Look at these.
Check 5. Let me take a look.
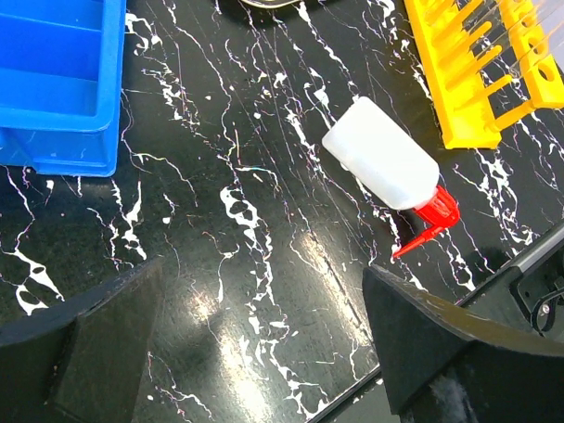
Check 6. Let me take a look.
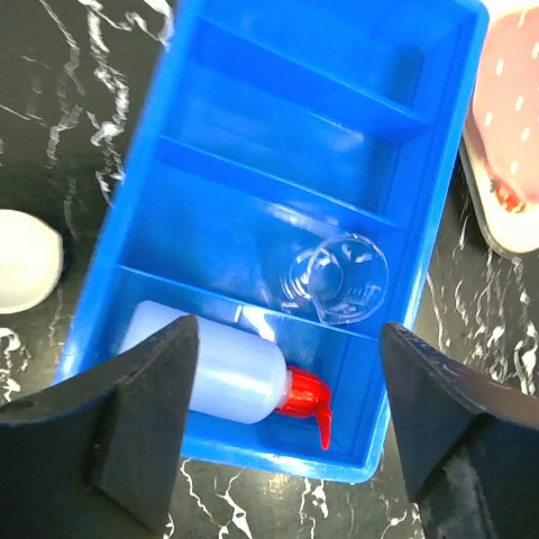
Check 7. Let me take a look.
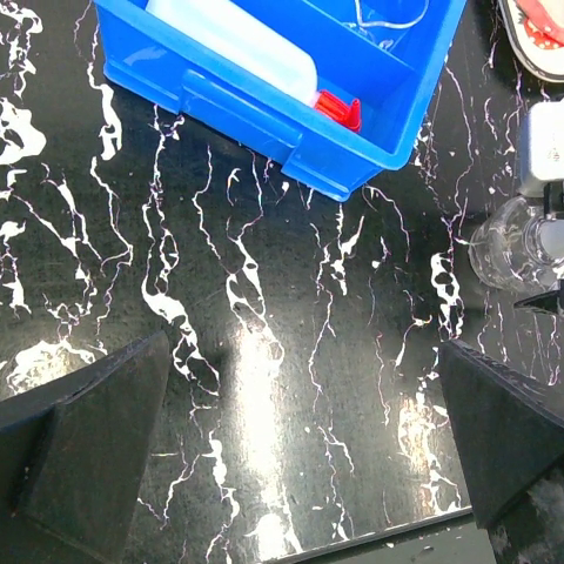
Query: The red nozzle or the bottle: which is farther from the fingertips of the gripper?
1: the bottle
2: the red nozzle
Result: 1
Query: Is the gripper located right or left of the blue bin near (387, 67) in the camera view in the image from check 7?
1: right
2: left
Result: 2
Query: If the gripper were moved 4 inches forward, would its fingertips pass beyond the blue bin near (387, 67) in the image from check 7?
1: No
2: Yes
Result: 1
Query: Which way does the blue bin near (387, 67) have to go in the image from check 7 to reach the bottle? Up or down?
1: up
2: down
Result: 2
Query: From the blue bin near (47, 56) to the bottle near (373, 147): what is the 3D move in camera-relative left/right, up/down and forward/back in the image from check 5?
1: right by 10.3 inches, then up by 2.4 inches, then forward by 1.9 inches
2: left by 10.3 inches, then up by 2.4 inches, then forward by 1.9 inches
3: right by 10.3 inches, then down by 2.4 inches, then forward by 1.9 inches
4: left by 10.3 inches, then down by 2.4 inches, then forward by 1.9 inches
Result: 3
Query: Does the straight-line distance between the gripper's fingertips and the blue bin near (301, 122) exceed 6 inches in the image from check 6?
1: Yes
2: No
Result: 1
